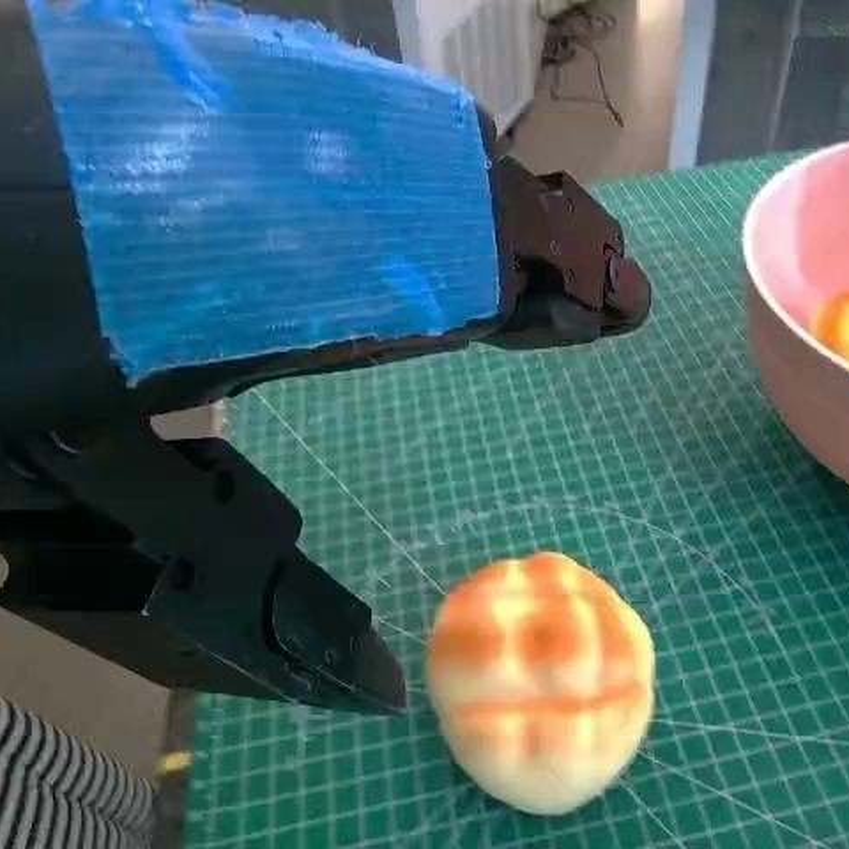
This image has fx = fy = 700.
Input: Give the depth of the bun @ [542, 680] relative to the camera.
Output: 0.192 m
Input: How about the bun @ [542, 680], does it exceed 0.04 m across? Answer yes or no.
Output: yes
